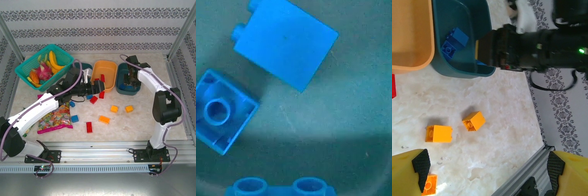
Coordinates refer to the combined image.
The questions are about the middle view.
Prompt: What's the depth of pixel [391, 175] in this frame (centimetres)? Leave out the unit.
Response: 17.1

Prompt: Give the depth of pixel [372, 170] relative to the camera. Use centimetres. Leave out the unit.
Response: 17.7

Prompt: Is pixel [328, 157] nearer to the camera than pixel [263, 48], or the other way round?
Response: pixel [263, 48]

Prompt: When you look at this photo, can you tell me which of the two, pixel [298, 38] or pixel [241, 1], is positioned farther away from the camera that took it?
Response: pixel [241, 1]

Prompt: What's the camera depth reading for pixel [386, 163] (centimetres)? Leave out the unit.
Response: 17.5

Prompt: Can you measure pixel [372, 170] to pixel [241, 1] (centimetres)? Leave out the unit.
Response: 12.1

Prompt: In the actual world, pixel [391, 175] is how far from pixel [298, 38] (centimetres)? Leave out the unit.
Response: 9.3

